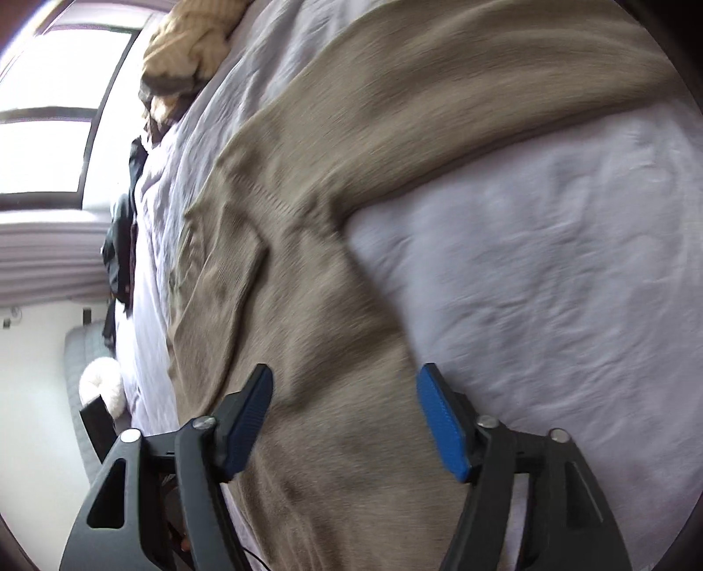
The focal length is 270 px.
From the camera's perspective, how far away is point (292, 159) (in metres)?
0.174

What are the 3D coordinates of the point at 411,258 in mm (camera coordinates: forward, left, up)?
(134, -34, 20)

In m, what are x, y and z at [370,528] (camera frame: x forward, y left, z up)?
(0.142, -0.019, -0.167)

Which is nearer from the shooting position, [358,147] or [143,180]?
[358,147]

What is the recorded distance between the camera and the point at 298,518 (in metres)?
0.202

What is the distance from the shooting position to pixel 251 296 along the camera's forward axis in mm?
225

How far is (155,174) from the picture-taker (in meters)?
0.480

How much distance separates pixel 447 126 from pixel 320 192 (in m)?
0.088

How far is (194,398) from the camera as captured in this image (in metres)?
0.345

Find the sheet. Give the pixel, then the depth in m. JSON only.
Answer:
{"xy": [548, 272], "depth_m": 0.084}

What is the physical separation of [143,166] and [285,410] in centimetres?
95.1

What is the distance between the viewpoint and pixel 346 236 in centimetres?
15.5

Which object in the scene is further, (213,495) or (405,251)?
(405,251)

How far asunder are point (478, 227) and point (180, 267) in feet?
1.208

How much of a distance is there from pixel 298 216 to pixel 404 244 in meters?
0.078

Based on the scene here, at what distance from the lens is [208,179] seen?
257 mm

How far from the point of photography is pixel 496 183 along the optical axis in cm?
9.8

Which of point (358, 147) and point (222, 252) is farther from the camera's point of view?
point (222, 252)
